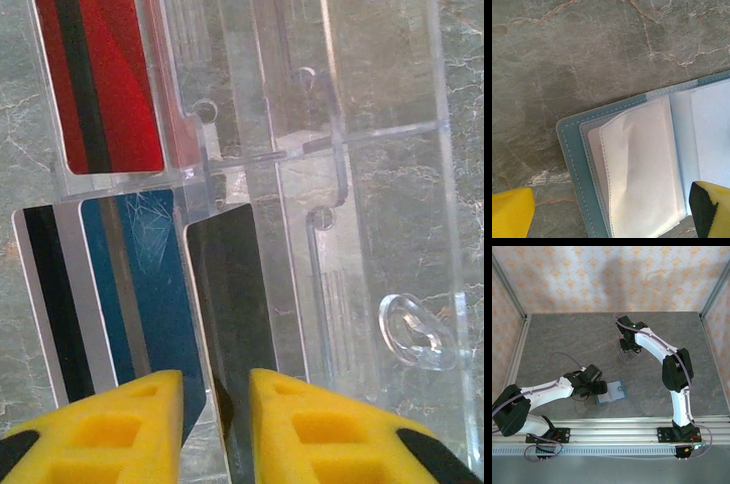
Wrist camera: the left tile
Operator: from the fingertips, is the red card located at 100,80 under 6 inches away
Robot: yes
